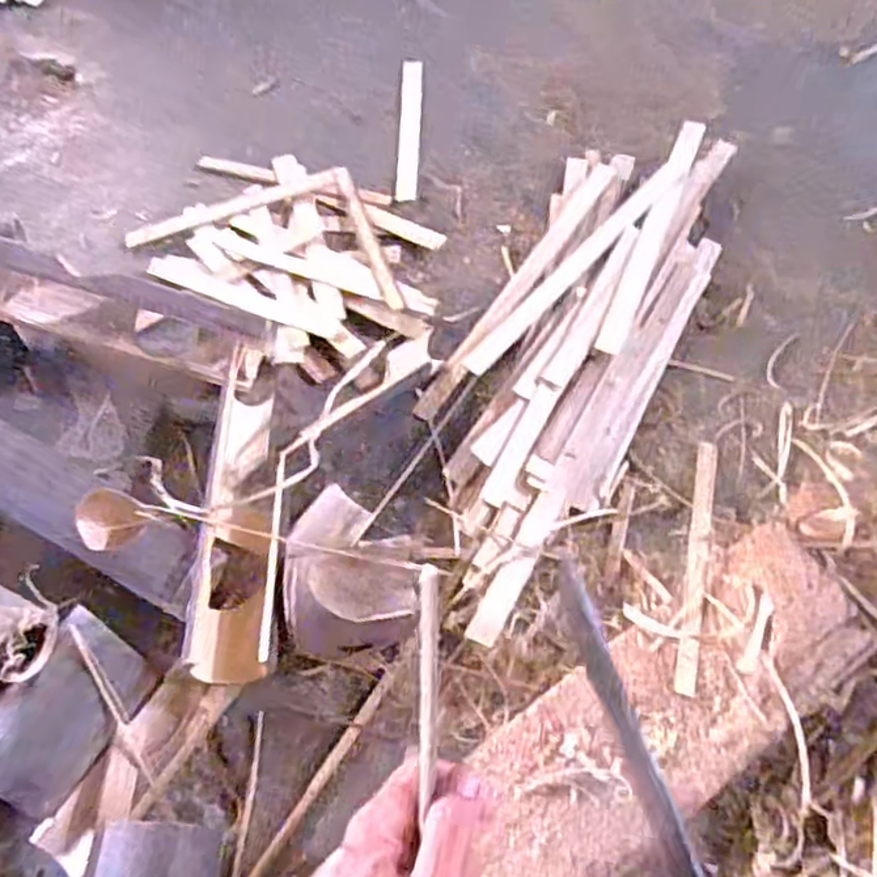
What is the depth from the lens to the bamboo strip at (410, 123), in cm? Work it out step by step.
Edge pixels: (413, 60), (405, 202)
True span parallel to the image plane ≈ 16.9 cm
Span in pixels = √((413 − 405)² + (202 − 60)²) = 142 px
Focal length ≈ 810 px
Depth = focal length × true span / span in pixels = 810 × 16.9 / 142 = 96.4 cm
